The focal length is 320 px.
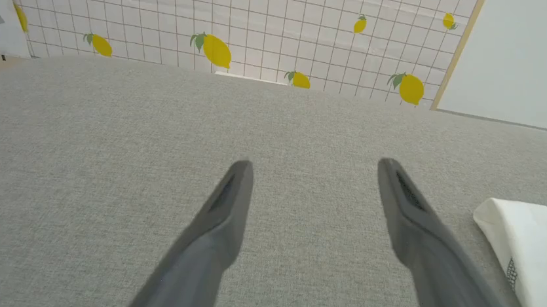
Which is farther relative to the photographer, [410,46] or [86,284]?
[410,46]

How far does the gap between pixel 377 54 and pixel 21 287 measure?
35.61 inches

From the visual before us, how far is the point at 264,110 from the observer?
376mm

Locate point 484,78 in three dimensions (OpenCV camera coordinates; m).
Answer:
(0.741, -0.264, 1.043)

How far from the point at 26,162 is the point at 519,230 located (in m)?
0.399

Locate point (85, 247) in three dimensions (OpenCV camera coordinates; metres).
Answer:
(-0.121, 0.060, 0.217)

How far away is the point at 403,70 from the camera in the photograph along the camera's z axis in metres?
0.907

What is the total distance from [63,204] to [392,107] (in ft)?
1.278

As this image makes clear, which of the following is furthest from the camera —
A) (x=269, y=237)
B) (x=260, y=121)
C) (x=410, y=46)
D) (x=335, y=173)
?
(x=410, y=46)

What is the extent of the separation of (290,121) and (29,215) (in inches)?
9.48

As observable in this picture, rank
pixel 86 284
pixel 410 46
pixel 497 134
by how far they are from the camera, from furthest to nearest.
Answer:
1. pixel 410 46
2. pixel 497 134
3. pixel 86 284

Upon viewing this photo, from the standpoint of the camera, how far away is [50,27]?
0.968m

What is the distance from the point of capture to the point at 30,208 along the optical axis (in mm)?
236

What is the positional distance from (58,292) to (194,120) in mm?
193

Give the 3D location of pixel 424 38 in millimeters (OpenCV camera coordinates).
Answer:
(423, -324, 847)

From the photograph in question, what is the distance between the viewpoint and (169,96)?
382 millimetres

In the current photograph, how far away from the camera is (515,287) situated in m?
0.210

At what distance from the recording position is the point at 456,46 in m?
0.847

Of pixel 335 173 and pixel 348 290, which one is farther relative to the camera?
pixel 335 173

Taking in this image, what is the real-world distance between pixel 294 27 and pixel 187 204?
2.463 feet

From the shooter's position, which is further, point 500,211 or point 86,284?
point 500,211

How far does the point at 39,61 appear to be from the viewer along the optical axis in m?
0.461

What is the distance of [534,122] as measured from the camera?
1.094 meters
